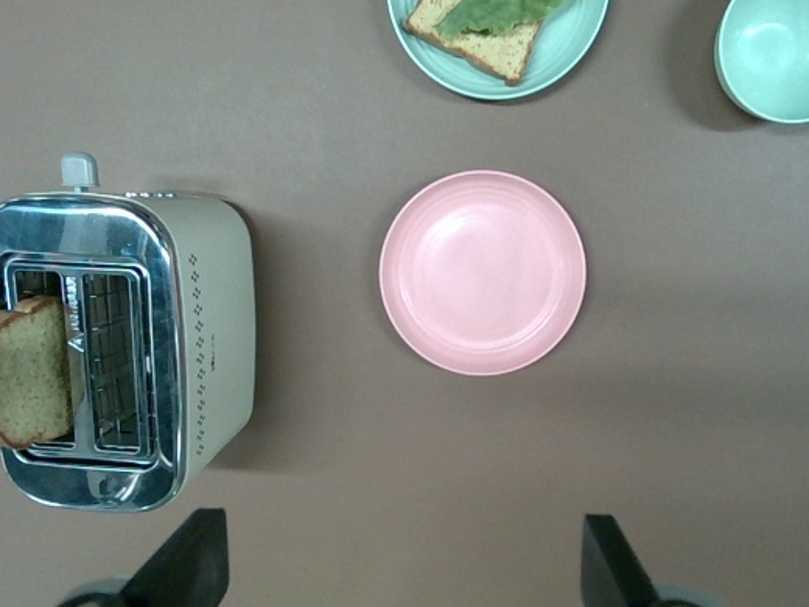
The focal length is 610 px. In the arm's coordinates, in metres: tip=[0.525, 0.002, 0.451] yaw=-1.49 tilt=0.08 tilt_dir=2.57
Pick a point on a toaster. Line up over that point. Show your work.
Toaster: at (150, 270)
Going straight down, the gripper lands at: (456, 311)
Gap right in the image ≈ -0.215 m
Gap up in the image ≈ 0.060 m
Image right, in the arm's axes = (cos(yaw), sin(yaw)) = (cos(-1.49), sin(-1.49)) = (0.081, -0.997)
Image up, in the arm's axes = (-sin(yaw), cos(yaw)) = (0.997, 0.081)
Move = gap right * image right + gap up * image up = -0.215 * (0.081, -0.997) + 0.060 * (0.997, 0.081) = (0.042, 0.219) m
Target = tip + move = (0.525, 0.002) + (0.042, 0.219) = (0.567, 0.221) m
Distance to move = sqrt(0.042^2 + 0.219^2) = 0.223 m
Lined up before moving (within 0.02 m)? 0.223 >= 0.02, so no
